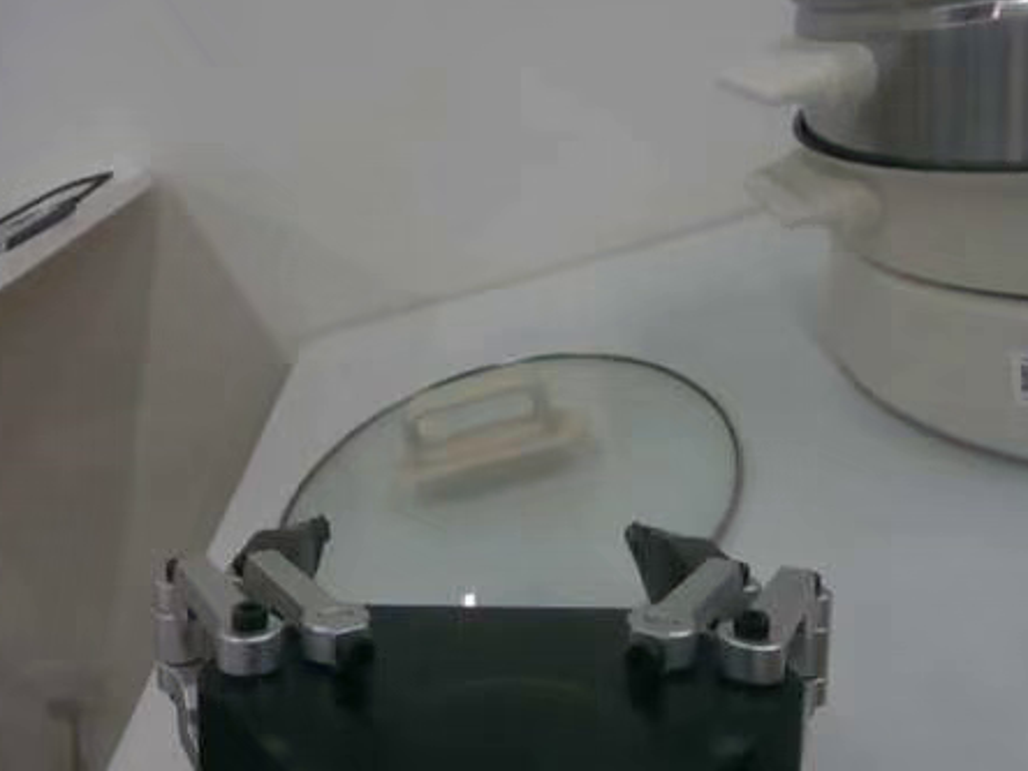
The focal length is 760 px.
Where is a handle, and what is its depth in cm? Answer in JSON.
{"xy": [809, 70], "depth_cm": 32.5}
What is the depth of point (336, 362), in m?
0.692
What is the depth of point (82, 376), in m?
0.803
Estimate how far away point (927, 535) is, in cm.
33.6
